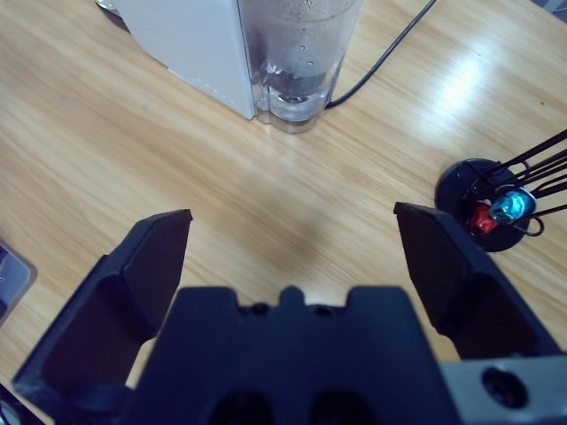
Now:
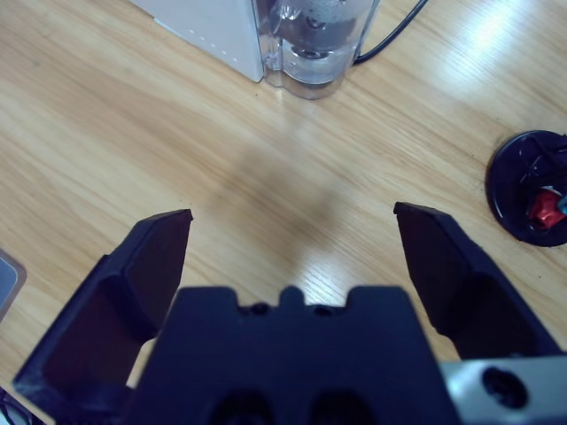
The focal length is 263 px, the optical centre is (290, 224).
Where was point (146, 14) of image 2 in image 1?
[161, 64]
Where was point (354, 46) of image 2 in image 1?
[325, 93]
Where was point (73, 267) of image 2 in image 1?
[82, 269]
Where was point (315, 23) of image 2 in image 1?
[295, 77]
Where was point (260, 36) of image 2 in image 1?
[252, 85]
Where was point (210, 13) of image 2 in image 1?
[216, 67]
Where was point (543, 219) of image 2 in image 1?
[480, 226]
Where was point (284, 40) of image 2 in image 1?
[271, 88]
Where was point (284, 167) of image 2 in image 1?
[271, 186]
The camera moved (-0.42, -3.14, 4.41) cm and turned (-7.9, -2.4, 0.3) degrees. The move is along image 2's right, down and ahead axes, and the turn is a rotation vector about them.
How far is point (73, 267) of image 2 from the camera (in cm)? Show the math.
Match in image 1: (82, 269)
Lens distortion: small
Corrected for the turn = (82, 269) rotated by (7.9, 2.4, -0.3) degrees = (102, 232)
Parallax in y = 232 − 267 = -35 px
Pixels from centre = 232 − 224 = 8 px
Depth = (focal length × move down − pixels from centre × move ahead) / parallax = (263 × (-3.14) − 8 × 4.41) / (-35) = (-825.82 − 35.28) / (-35) = -861.1 / (-35) = 24.6 cm
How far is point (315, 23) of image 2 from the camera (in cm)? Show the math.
Match in image 1: (295, 77)
Lens distortion: small
Corrected for the turn = (295, 77) rotated by (7.9, 2.4, -0.3) degrees = (306, 25)
Parallax in x = 306 − 315 = -9 px, too small to triangulate
Depth ≈ 16.4 cm
